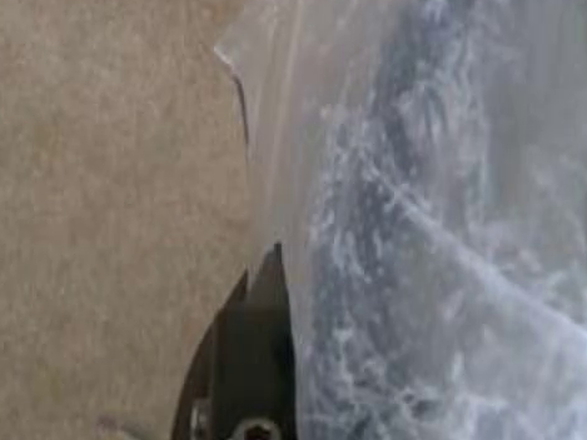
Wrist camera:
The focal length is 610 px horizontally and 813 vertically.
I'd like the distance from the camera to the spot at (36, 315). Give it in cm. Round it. Approx. 40 cm
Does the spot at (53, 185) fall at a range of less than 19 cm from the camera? No
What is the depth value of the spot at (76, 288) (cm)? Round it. Approx. 42 cm
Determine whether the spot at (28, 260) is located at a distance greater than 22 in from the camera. No
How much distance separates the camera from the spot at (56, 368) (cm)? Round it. Approx. 39 cm
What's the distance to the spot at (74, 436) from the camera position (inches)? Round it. Approx. 15 in
